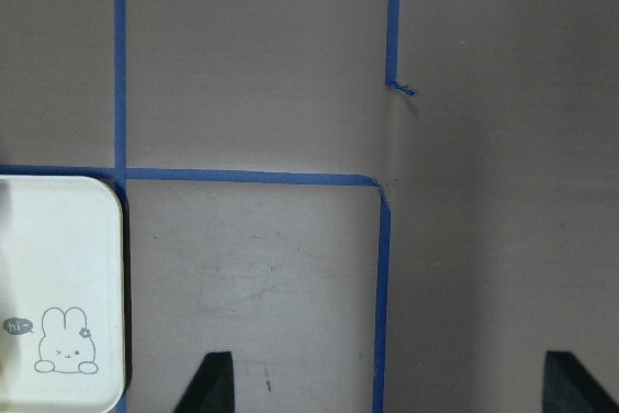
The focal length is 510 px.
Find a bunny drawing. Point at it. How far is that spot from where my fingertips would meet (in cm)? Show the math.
Where the fingertips would meet: at (393, 361), depth ≈ 16.0 cm
Bunny drawing: at (65, 342), depth ≈ 47.2 cm
Ahead = object depth - fingertip depth = 47.2 - 16.0 = 31.2 cm
Right of the fingertips ≈ -28.1 cm
Down from the fingertips ≈ 9.4 cm
Straight-line distance = √(ahead² + right² + down²) = √(31.2² + (-28.1)² + 9.4²) = 43.0 cm
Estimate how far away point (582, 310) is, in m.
0.466
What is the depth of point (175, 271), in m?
0.468
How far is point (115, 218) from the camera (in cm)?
45.8
